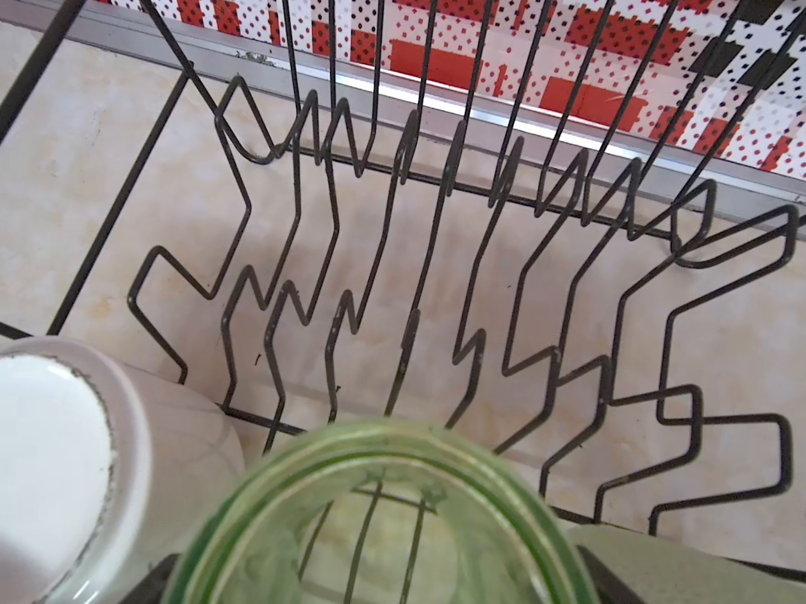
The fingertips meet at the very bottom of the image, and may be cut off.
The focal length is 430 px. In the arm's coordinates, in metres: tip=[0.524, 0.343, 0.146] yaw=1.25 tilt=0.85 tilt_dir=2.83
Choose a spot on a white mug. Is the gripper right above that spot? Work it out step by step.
White mug: pixel (61, 465)
Going straight down, the gripper lands at: (373, 554)
Gap right in the picture ~ -0.086 m
Gap up in the picture ~ 0.026 m
Picture right, in the arm's axes = (cos(yaw), sin(yaw)) = (cos(1.25), sin(1.25)) = (0.315, 0.949)
Picture up, in the arm's axes = (-sin(yaw), cos(yaw)) = (-0.949, 0.315)
Move = gap right * picture right + gap up * picture up = -0.086 * (0.315, 0.949) + 0.026 * (-0.949, 0.315) = (-0.052, -0.073) m
Target = tip + move = (0.524, 0.343) + (-0.052, -0.073) = (0.472, 0.270) m
Length of the move = sqrt((-0.052)**2 + (-0.073)**2) = 0.090 m
Lined up (within 0.02 m)? 0.090 >= 0.02, so no
